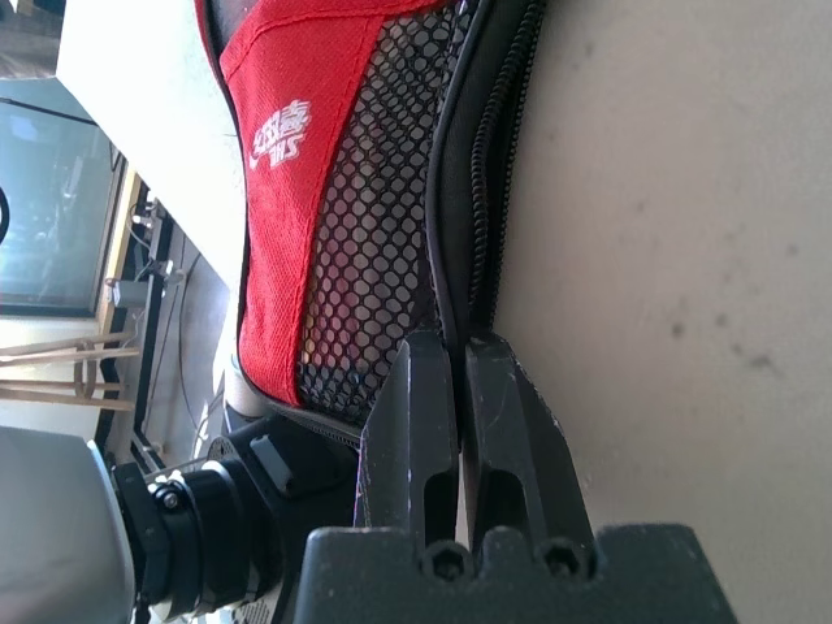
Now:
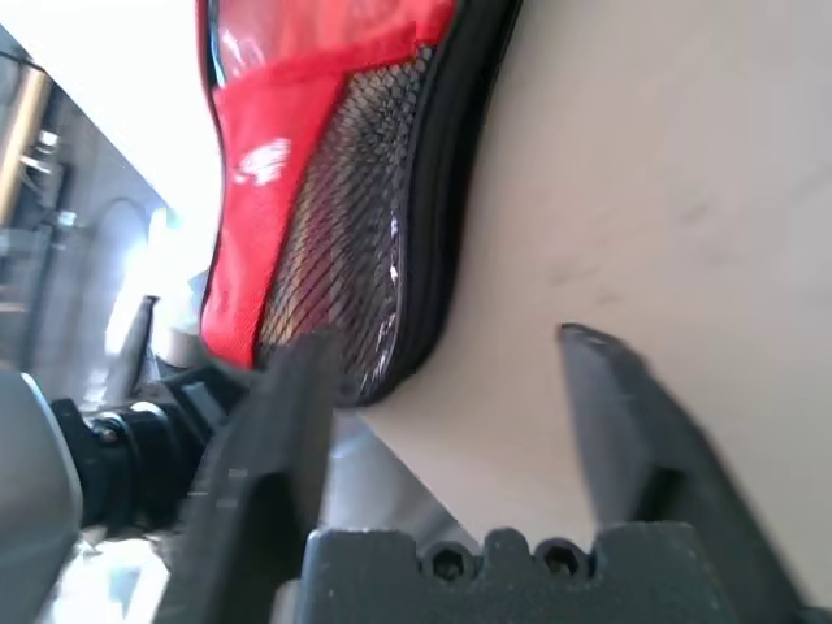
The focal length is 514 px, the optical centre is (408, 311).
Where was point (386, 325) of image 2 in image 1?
moved
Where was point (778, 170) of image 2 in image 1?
out of view
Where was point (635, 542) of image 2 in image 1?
on the gripper
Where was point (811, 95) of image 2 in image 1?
out of view
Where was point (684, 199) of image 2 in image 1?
out of view
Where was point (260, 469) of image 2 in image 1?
on the gripper
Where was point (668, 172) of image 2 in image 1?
out of view
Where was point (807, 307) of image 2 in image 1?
out of view
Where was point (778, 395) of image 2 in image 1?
out of view
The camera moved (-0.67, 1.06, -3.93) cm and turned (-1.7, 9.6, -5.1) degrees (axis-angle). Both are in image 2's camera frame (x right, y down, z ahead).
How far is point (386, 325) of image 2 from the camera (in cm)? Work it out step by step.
Match in image 1: it moved, so can't triangulate
Depth by eye ≈ 15.5 cm
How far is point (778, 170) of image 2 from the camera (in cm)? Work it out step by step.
Match in image 1: out of view, so can't triangulate
Depth by eye ≈ 11.5 cm
